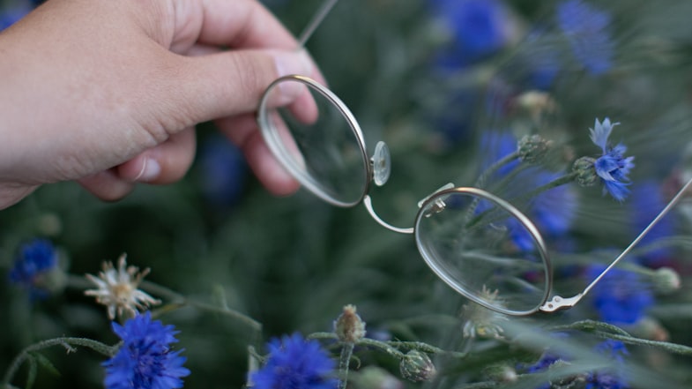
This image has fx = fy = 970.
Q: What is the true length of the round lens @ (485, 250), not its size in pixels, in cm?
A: roughly 5.1cm
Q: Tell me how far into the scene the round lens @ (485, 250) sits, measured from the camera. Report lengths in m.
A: roughly 0.325m
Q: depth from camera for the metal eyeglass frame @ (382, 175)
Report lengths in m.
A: roughly 0.343m
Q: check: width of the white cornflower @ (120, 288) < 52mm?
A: yes
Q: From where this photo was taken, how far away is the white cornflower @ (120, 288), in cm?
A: roughly 31.5cm
